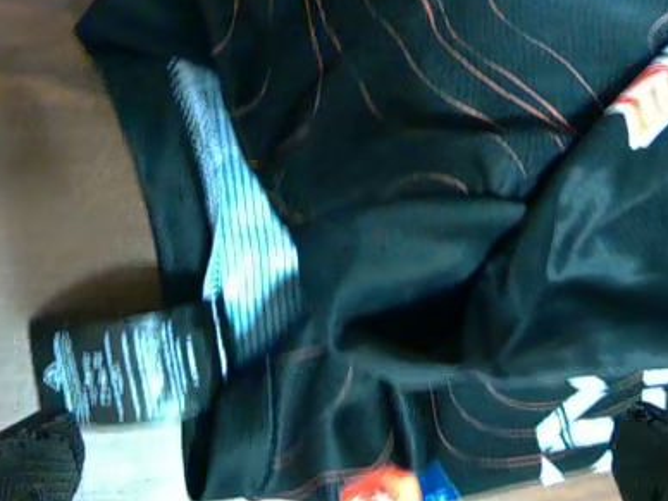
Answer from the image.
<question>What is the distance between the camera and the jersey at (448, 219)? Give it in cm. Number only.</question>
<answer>14.7</answer>
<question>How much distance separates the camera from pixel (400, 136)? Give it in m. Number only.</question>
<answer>0.143</answer>
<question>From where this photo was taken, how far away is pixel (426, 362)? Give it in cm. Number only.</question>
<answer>14.6</answer>
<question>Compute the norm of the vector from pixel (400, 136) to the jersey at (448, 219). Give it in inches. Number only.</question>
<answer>1.0</answer>
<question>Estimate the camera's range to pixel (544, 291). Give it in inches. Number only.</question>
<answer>7.1</answer>
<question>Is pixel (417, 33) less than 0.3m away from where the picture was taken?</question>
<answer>Yes.</answer>
